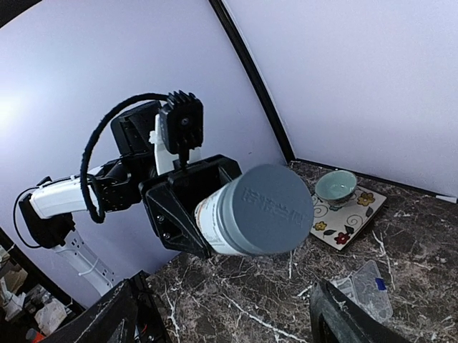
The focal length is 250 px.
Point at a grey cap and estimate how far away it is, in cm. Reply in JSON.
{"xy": [266, 206], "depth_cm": 12.9}
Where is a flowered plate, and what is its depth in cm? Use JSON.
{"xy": [338, 225], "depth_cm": 56.1}
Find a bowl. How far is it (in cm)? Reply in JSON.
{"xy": [334, 189], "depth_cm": 62.9}
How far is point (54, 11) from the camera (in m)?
0.495
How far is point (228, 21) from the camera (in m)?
0.744
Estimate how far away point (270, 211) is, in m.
0.129
